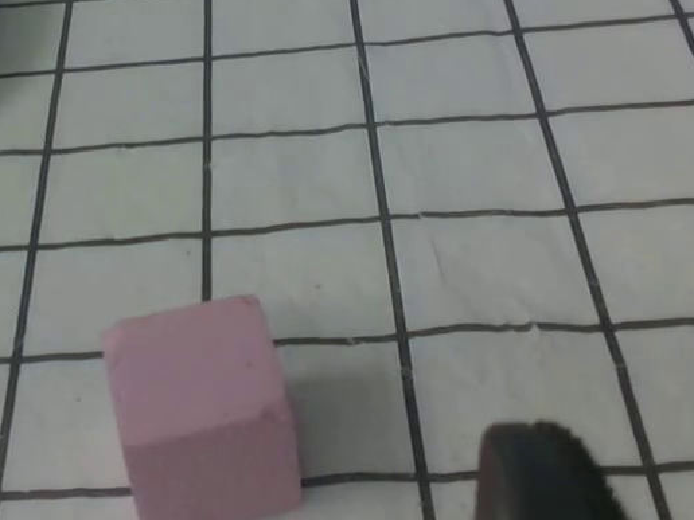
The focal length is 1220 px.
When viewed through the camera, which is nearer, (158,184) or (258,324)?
(258,324)

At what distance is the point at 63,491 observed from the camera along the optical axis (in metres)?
0.27

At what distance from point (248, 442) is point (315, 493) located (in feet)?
0.10

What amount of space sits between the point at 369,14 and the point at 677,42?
9.2 cm

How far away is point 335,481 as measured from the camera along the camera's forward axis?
0.27 meters

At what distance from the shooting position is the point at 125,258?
1.050 ft

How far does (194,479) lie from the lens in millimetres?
249

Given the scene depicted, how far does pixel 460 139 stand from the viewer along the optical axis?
1.144 ft

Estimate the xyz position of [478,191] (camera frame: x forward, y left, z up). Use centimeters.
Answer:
(33.4, -3.5, 1.8)

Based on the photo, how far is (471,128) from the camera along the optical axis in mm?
352

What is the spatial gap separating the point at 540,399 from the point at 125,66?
0.17 metres

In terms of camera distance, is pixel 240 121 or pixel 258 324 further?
pixel 240 121

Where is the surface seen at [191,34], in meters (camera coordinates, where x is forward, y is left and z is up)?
(0.389, 0.050, 0.073)

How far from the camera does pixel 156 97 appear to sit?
0.37m

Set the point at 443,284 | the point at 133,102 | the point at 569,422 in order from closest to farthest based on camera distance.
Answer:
the point at 569,422, the point at 443,284, the point at 133,102

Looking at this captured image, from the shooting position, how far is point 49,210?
0.33 meters

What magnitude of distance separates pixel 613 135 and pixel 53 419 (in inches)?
6.74

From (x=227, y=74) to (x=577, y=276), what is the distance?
12.7 cm

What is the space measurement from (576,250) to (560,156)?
0.117 ft

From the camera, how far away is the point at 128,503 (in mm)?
269

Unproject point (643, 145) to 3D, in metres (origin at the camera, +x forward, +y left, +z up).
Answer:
(0.344, -0.079, 0.031)

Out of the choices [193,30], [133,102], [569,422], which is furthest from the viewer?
[193,30]

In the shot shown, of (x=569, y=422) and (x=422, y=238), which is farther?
(x=422, y=238)
